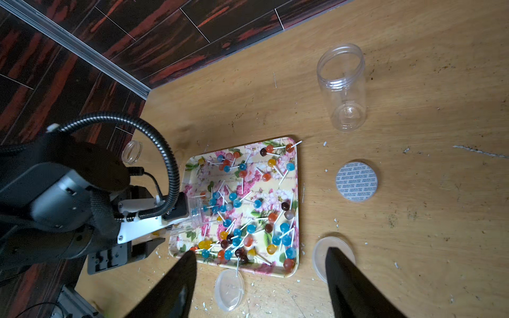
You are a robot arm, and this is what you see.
- Sweeping left in the camera image, does the gripper travel away from or toward the empty jar?
- Away from.
- What sign is the empty jar's horizontal offset from centre if leftward counts as positive, positive or negative?
- Negative.
- Measuring the gap starting at the gripper and ending at the seal, which direction would the ruler point, from the camera's view, left or right?
- Right.
